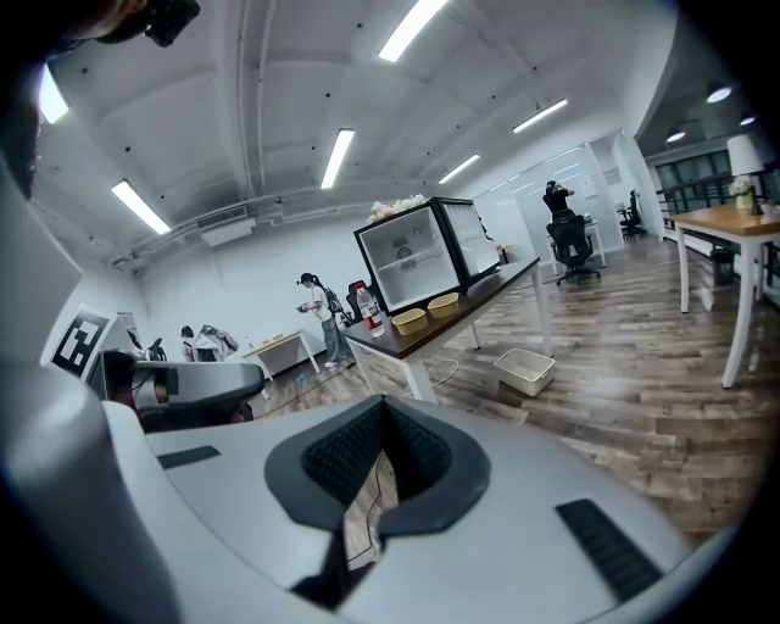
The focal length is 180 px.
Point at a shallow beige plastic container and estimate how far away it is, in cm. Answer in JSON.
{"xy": [410, 322], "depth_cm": 61.6}
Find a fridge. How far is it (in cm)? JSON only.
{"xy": [432, 250], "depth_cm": 106.2}
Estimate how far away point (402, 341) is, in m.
0.581
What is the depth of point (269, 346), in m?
2.692
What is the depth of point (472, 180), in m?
4.301
